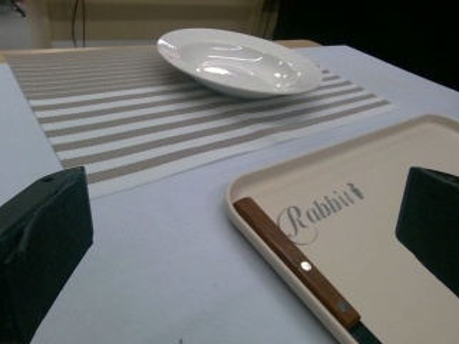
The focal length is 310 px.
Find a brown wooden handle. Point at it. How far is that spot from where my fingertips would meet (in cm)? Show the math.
Where the fingertips would meet: at (238, 177), depth ≈ 11.2 cm
Brown wooden handle: at (296, 261), depth ≈ 18.0 cm
Ahead = object depth - fingertip depth = 18.0 - 11.2 = 6.8 cm
Right of the fingertips ≈ 4.0 cm
Down from the fingertips ≈ 5.0 cm
Straight-line distance = √(ahead² + right² + down²) = √(6.8² + 4.0² + 5.0²) = 9.3 cm
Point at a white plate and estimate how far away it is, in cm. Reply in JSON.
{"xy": [241, 65], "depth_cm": 45.2}
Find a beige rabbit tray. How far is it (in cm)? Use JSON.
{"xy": [327, 194], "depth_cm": 25.6}
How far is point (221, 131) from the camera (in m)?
0.31
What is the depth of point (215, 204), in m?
0.23
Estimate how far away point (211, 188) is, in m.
0.24
